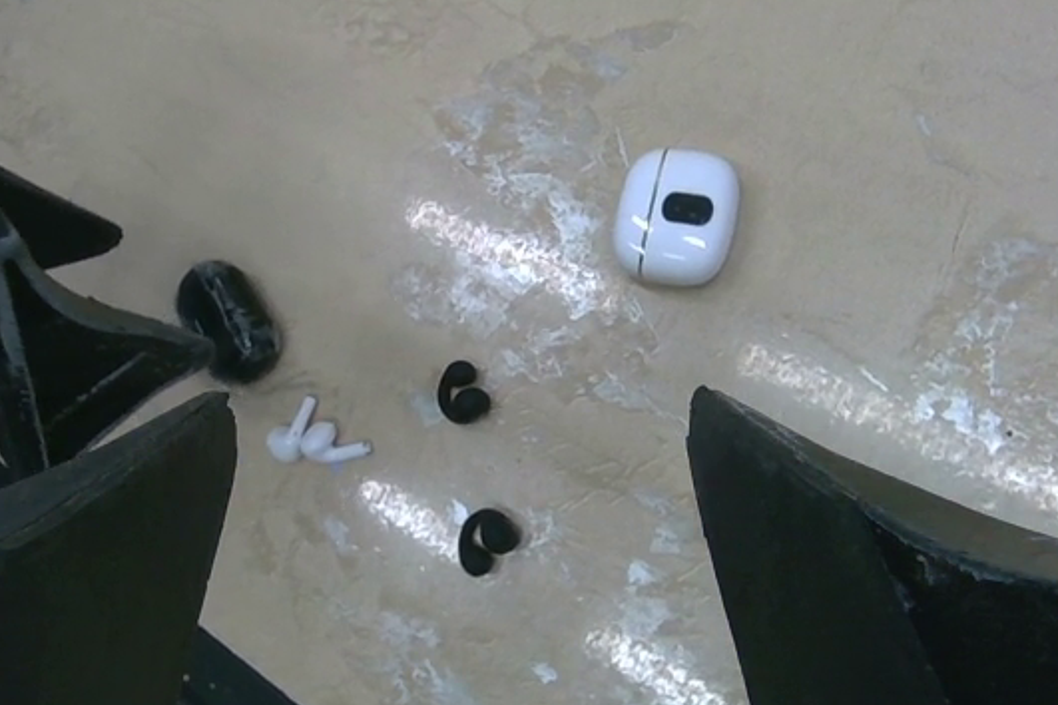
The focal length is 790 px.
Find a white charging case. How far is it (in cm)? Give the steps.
Position in the image: (678, 216)
Endpoints: (662, 282), (692, 150)
Size in the image = sqrt((692 - 662)^2 + (282 - 150)^2) = 135 px
Actual size: about 5.2 cm
Depth = focal length * actual size / size in the image = 790 * 5.2 / 135 = 30.4 cm
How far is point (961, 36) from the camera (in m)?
0.295
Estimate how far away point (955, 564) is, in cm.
6.8
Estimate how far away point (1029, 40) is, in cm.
28.6
